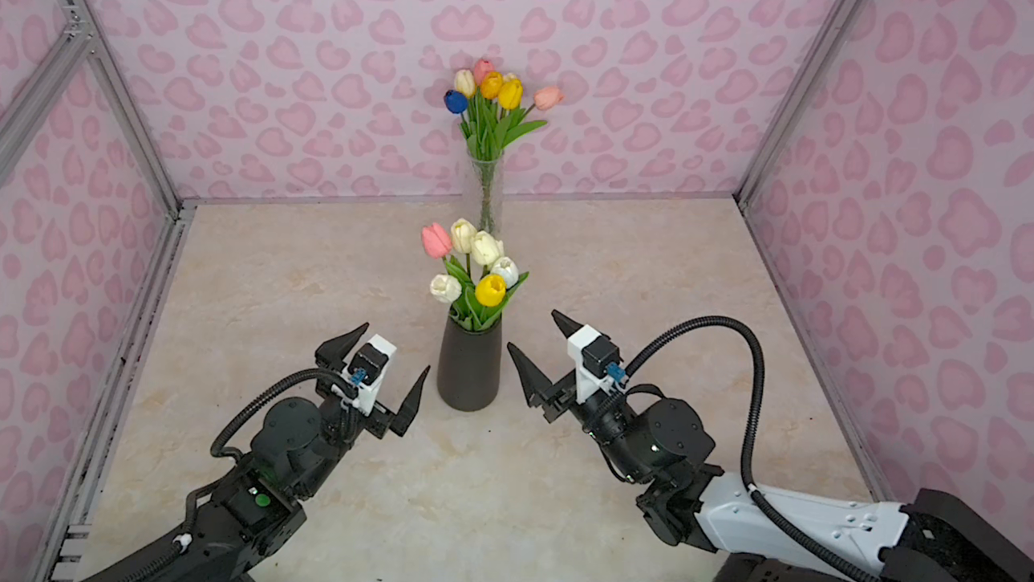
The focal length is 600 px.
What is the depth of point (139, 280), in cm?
115.2
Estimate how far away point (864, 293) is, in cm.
96.4
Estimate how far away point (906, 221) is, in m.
0.88
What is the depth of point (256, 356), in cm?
100.7
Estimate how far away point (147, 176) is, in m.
1.17
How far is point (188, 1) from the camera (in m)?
0.94
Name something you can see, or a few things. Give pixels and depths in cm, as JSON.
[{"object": "black cone vase", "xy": [468, 372], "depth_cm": 92.5}, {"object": "deep pink tulip", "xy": [437, 241], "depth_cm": 76.1}, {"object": "yellow white tulip", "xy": [464, 81], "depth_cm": 96.4}, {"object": "clear glass vase", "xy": [486, 167], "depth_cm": 103.8}]
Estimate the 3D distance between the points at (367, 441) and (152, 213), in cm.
65.2
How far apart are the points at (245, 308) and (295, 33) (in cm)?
47.7
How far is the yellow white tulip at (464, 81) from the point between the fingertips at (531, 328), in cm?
43.4
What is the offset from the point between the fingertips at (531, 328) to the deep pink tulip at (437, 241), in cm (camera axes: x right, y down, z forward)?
-11.7, -10.9, 1.5
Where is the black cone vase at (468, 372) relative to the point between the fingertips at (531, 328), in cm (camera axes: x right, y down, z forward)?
-6.6, 9.1, 17.8
